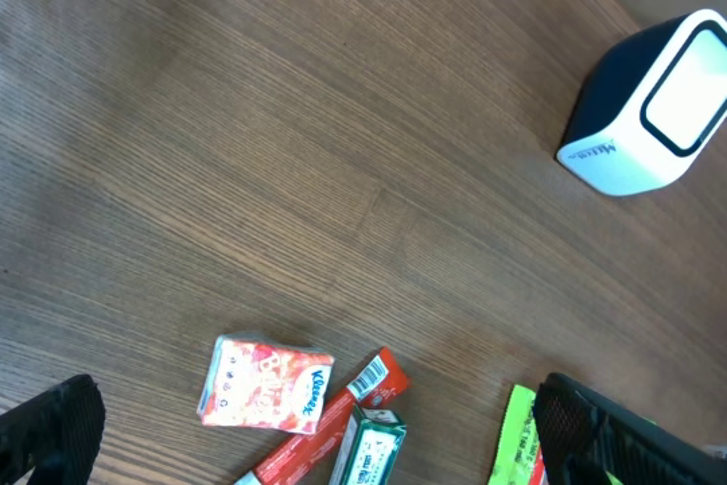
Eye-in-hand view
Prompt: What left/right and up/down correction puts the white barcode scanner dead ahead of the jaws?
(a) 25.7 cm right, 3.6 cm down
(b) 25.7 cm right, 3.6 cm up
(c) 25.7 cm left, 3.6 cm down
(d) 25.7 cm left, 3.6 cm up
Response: (b) 25.7 cm right, 3.6 cm up

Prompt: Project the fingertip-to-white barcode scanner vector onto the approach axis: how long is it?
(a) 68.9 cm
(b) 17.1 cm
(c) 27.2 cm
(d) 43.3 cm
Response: (c) 27.2 cm

